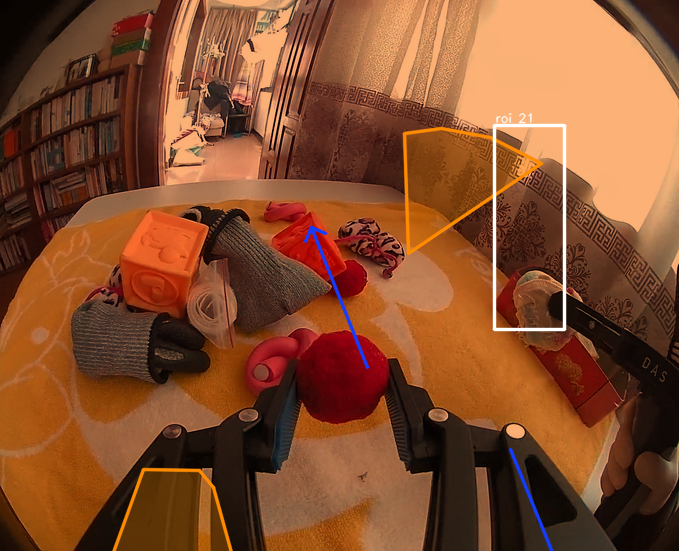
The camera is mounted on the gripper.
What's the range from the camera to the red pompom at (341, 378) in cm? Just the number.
9.8
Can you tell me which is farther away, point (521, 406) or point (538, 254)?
point (538, 254)
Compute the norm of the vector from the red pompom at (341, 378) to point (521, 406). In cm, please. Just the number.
22.8
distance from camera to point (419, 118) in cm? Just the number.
49.6
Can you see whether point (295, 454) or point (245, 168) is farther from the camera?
point (245, 168)
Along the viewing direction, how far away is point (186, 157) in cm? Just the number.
229.3
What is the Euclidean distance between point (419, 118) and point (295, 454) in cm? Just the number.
67.3
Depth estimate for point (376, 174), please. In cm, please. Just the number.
69.2
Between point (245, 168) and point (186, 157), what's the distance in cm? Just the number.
75.7
